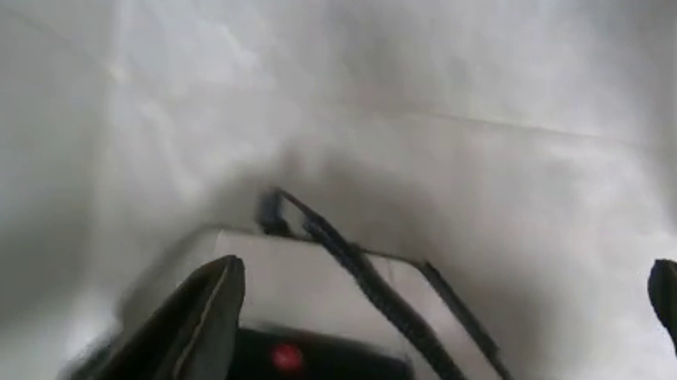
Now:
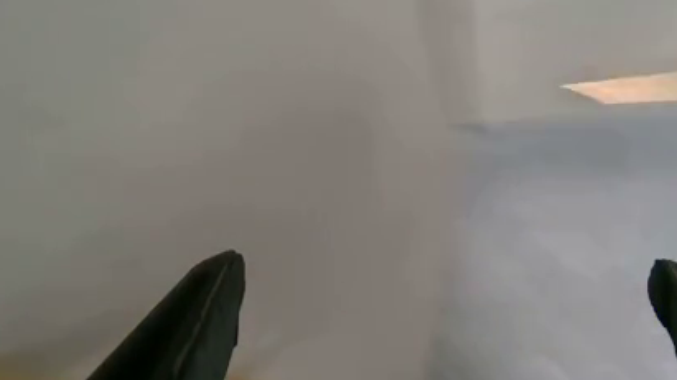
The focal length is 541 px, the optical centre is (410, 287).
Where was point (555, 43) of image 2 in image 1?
out of view
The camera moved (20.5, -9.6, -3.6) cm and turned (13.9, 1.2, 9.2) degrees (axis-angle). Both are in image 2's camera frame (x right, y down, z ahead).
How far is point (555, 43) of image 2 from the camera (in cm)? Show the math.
Match in image 1: out of view, so can't triangulate
Depth ≈ 52.1 cm
